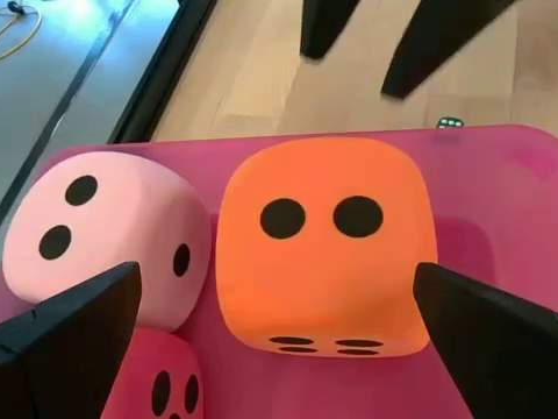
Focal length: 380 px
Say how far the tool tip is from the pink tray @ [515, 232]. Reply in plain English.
Measured from the fingertips, the pink tray @ [515, 232] is 150 millimetres away.
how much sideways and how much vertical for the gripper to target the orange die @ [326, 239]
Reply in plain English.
In its own frame, the gripper should go toward the orange die @ [326, 239] by 21 millimetres right and 0 millimetres up.
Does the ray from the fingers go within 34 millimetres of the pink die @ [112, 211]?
no
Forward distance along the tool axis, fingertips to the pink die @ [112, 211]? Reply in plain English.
The along-axis distance from the fingertips to the pink die @ [112, 211] works out to 64 millimetres.
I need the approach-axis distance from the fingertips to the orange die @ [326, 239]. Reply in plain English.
The approach depth from the fingertips to the orange die @ [326, 239] is about 28 millimetres.
